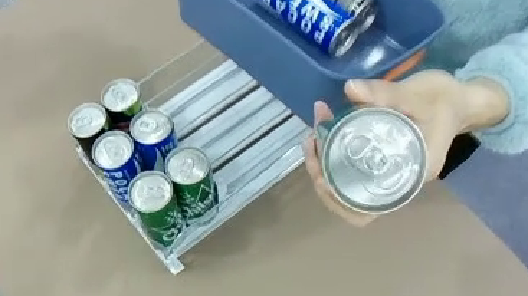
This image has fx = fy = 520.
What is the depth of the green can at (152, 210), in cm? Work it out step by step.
Physical size ≈ 4.7 cm
Edge pixels: (139, 217), (176, 199)
Size in pixels = √((176 − 139)² + (217 − 199)²) = 41 px
Distance = focal length × physical size / size in pixels = 520 × 4.7 / 41 = 59.6 cm
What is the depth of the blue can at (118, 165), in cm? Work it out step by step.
Physical size ≈ 4.6 cm
Edge pixels: (103, 175), (136, 154)
Size in pixels = √((136 − 103)² + (175 − 154)²) = 39 px
Distance = focal length × physical size / size in pixels = 520 × 4.6 / 39 = 61.3 cm
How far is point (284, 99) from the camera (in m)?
0.55
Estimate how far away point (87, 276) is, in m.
0.70
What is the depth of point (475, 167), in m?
1.65
